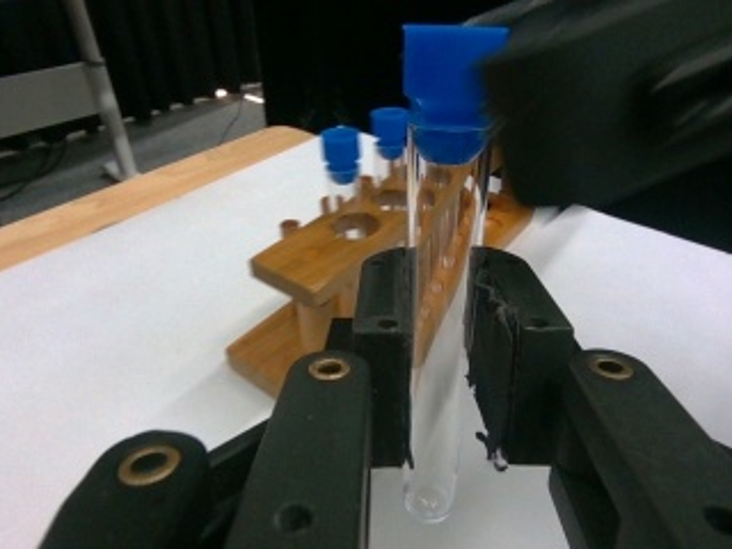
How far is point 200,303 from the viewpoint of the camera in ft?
1.01

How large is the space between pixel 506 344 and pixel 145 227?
0.35 meters

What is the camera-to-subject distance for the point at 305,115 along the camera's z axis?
1.45m

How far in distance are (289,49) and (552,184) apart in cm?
143.2

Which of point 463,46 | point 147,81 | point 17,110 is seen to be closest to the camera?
point 463,46

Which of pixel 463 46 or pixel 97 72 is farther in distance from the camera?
pixel 97 72

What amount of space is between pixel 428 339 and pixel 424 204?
0.90 inches

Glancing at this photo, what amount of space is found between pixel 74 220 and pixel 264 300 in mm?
218

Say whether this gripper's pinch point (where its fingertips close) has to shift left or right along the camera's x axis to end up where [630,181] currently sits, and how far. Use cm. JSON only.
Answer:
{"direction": "right", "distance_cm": 2.1}

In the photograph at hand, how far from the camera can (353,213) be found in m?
0.23

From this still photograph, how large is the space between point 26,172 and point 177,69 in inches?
29.19

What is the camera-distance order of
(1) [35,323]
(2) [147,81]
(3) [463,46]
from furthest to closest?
(2) [147,81] > (1) [35,323] > (3) [463,46]

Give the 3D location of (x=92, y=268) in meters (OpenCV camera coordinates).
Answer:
(-0.180, -0.004, 0.337)

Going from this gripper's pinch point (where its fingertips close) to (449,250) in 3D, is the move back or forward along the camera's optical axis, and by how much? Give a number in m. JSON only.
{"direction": "back", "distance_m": 0.038}

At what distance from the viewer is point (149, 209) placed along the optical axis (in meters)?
0.44

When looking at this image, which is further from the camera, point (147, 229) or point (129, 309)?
point (147, 229)

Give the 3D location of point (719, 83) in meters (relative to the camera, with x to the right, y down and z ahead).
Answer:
(0.046, -0.025, 0.062)

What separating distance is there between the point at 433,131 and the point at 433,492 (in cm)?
7.3

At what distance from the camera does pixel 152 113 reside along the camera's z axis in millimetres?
2186

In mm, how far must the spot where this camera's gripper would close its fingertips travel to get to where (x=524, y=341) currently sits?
41

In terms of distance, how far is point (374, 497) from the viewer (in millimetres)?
209

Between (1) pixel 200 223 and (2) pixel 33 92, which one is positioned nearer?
(1) pixel 200 223

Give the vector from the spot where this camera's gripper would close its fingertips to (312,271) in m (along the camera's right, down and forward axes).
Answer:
(-0.036, -0.009, 0.081)

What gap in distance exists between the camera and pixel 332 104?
140.6 cm

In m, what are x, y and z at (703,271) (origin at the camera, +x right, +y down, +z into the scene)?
(0.236, -0.002, 0.333)

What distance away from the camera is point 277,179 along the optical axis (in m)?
0.44

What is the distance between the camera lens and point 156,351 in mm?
277
